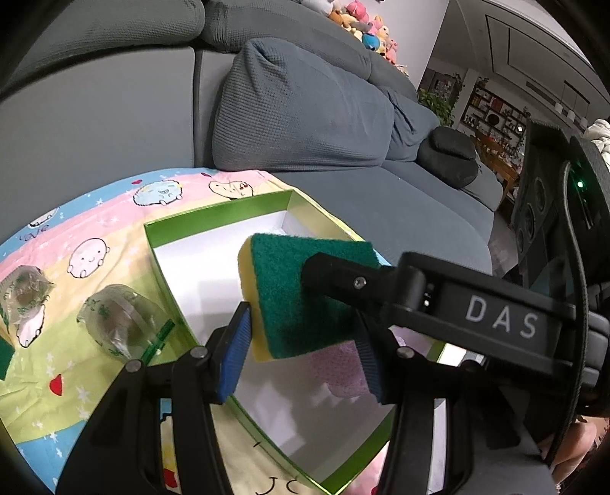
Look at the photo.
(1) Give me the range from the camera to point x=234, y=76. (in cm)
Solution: 38.3 cm.
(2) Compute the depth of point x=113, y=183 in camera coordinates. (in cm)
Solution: Roughly 37.4 cm from the viewpoint.
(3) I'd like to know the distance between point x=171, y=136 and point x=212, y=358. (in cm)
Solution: It comes to 57.2 cm.
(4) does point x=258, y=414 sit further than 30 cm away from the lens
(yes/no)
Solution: No
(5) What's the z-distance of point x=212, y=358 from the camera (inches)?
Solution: Maybe 2.9 in.
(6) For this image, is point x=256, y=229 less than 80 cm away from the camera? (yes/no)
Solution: Yes
